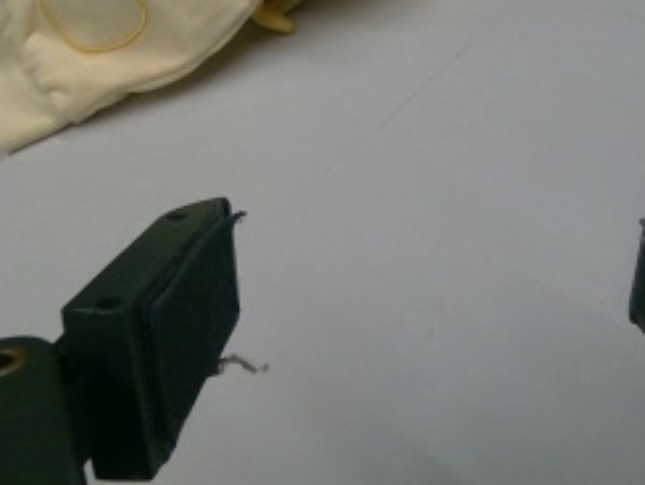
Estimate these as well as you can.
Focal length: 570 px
### Depth estimate for the spot at x=517, y=330, please. Measure in centimeters.
17.0

### What's the distance to the spot at x=333, y=204 from the camera position in centimeters?
22.3

### Give me the range from the camera to the spot at x=633, y=378. Measure in centimeters.
15.3

### Of the spot at x=109, y=449 and the spot at x=459, y=417, which is a longer way from the camera?
spot at x=459, y=417

